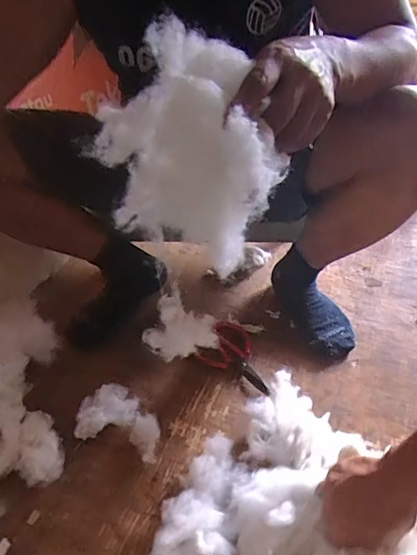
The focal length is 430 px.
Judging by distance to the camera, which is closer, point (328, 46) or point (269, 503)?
point (328, 46)

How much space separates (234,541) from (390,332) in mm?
482

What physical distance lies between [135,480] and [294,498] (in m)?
0.23

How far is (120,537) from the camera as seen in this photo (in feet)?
1.82

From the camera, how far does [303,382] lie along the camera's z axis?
0.72m

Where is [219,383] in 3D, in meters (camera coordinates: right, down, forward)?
(0.018, 0.184, 0.736)

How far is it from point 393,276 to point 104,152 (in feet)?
2.42

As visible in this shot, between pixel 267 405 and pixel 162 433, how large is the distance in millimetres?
175

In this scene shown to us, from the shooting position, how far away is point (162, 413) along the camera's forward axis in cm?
68.1

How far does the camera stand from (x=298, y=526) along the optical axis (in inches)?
18.86

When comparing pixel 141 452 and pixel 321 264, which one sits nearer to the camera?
pixel 141 452

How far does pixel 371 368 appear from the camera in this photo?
0.74 meters

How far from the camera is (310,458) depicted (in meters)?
0.56

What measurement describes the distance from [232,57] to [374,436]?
563 millimetres

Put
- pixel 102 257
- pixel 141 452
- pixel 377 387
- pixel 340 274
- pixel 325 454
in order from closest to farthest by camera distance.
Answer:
1. pixel 325 454
2. pixel 141 452
3. pixel 377 387
4. pixel 102 257
5. pixel 340 274

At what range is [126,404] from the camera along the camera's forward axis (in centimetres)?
68.0

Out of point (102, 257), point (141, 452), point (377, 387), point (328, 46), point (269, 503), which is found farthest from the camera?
point (102, 257)

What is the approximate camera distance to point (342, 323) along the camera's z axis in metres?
0.79

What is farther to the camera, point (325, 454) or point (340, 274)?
point (340, 274)

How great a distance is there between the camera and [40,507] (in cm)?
58.2

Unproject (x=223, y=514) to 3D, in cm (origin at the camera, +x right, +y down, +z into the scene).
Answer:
(1.8, 27.8, 50.0)

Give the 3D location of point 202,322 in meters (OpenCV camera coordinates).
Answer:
(-0.008, 0.059, 0.567)

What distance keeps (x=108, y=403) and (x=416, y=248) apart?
2.526 feet
